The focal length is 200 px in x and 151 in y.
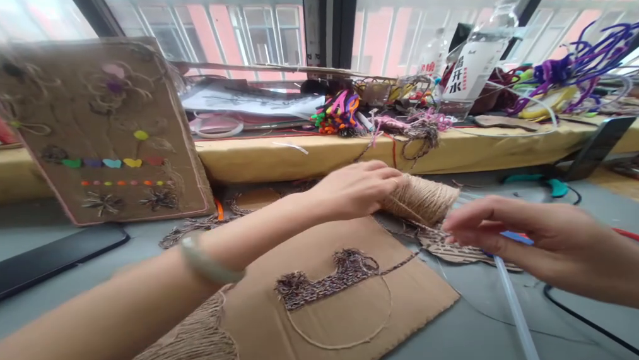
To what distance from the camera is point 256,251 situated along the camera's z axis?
0.15m

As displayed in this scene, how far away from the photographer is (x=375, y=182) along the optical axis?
214 millimetres

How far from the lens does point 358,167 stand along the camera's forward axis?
0.24m

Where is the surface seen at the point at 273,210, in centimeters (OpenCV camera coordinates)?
(-4.1, 3.7, 17.3)

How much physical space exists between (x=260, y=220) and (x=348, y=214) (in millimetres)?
86

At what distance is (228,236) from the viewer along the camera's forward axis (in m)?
0.15

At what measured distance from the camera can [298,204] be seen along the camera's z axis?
179 millimetres

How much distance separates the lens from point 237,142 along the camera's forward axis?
33.8 cm

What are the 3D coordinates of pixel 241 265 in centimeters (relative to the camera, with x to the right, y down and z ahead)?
(-6.0, 8.7, 14.5)

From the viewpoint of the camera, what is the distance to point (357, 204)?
199 mm

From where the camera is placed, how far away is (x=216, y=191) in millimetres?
407

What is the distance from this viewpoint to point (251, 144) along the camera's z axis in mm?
332

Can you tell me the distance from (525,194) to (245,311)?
0.54 meters

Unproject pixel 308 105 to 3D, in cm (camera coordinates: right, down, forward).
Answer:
(-2.2, -19.1, 40.8)

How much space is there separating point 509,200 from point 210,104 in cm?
47.7

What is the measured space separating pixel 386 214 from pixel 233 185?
0.30m
